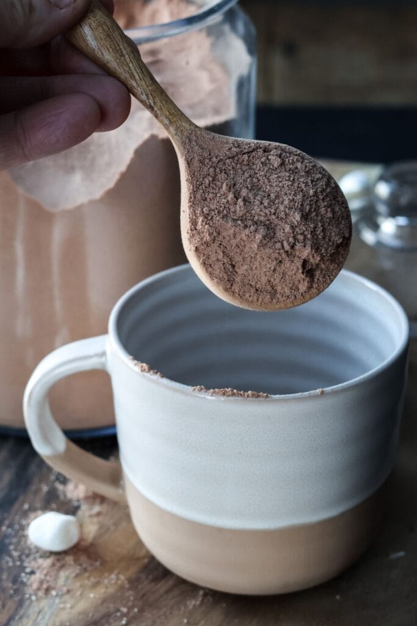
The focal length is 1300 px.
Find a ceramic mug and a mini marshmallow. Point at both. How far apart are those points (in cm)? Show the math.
Ceramic mug: pixel (242, 447), depth ≈ 35.7 cm
Mini marshmallow: pixel (54, 531), depth ≈ 41.0 cm
Difference in the image plane ≈ 6.7 cm
Depth difference = 41.0 − 35.7 = 5.3 cm
Total distance = √(difference in the image plane² + depth difference²) = √(6.7² + 5.3²) = 8.5 cm
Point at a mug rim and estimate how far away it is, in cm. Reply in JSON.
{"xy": [270, 398], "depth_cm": 35.2}
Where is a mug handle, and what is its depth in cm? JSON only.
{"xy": [50, 428], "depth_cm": 40.5}
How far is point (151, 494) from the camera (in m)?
0.38
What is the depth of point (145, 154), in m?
0.43
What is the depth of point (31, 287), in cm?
43.7
